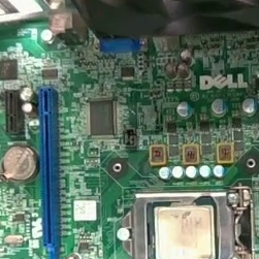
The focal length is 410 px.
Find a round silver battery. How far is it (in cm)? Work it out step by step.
Position in the image: (19, 162)
Edge pixels: (19, 144), (19, 182)
Size in pixels = 182 - 144 = 38 px
Physical size ≈ 2.2 cm
Distance = focal length * physical size / size in pixels = 410 * 2.2 / 38 = 23.7 cm
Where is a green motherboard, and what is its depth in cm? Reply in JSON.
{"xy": [132, 73], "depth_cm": 23.6}
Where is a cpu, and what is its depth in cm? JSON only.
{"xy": [184, 234], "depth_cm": 22.6}
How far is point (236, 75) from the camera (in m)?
0.23
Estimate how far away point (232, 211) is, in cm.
22.4
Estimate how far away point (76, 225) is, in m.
0.24
